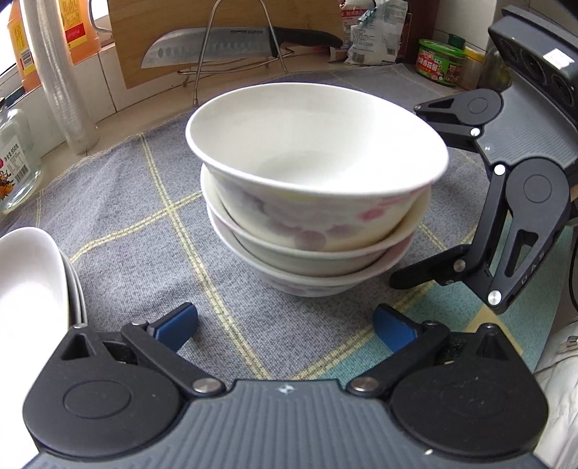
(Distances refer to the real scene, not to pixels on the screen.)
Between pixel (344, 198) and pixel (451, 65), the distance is 53.6 cm.
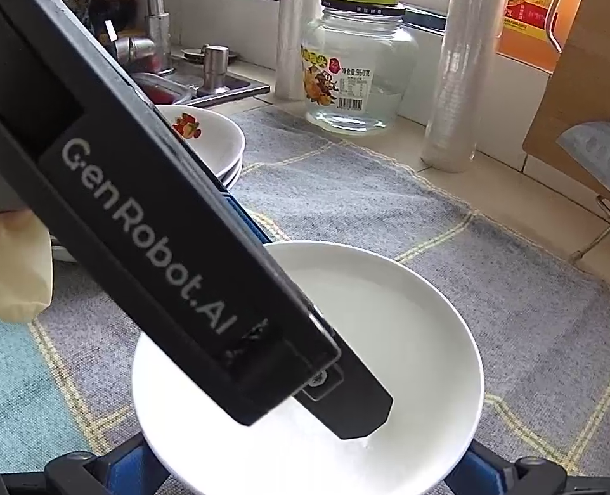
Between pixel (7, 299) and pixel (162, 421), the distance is 5.3 cm.
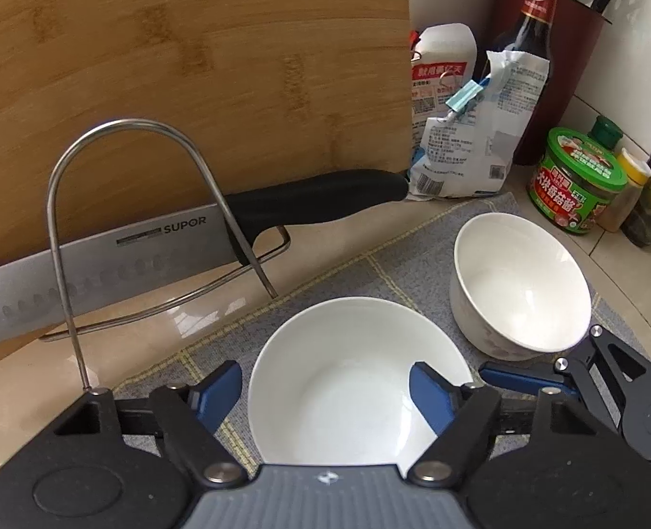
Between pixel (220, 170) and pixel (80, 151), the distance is 7.4 cm.
